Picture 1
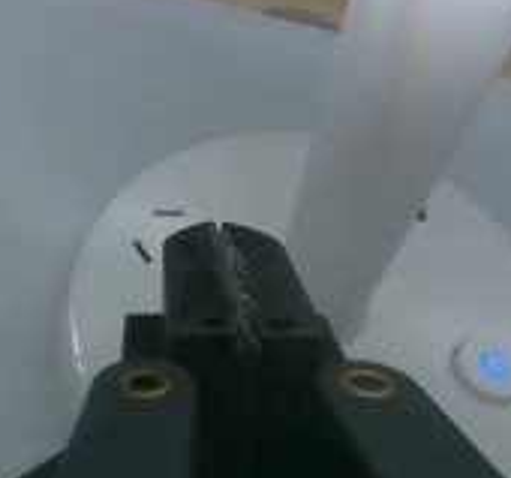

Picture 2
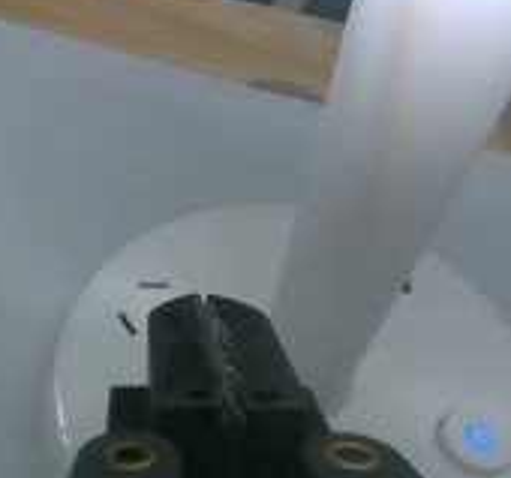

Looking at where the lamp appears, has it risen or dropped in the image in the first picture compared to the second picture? risen
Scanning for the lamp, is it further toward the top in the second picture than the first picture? no
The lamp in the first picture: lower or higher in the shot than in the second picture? higher
